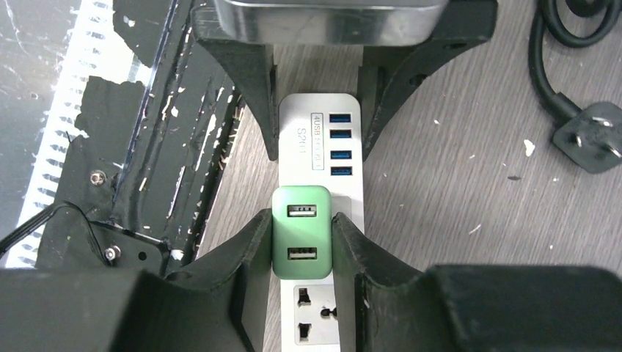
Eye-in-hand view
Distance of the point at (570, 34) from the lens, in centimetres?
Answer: 19.3
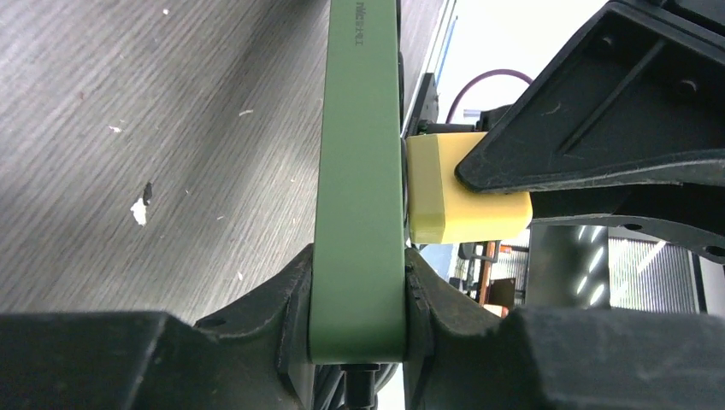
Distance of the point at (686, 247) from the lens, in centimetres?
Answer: 16.0
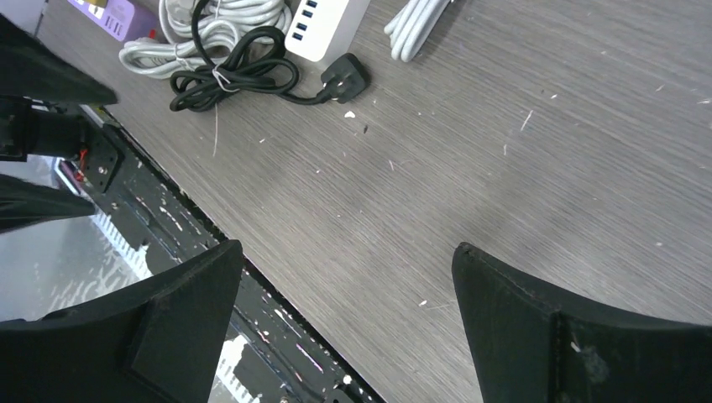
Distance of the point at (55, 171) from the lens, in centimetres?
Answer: 56.8
